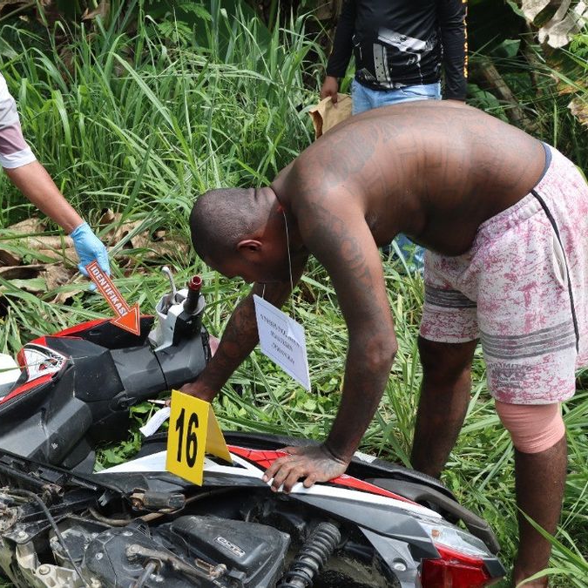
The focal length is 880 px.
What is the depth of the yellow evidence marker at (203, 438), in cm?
234.4
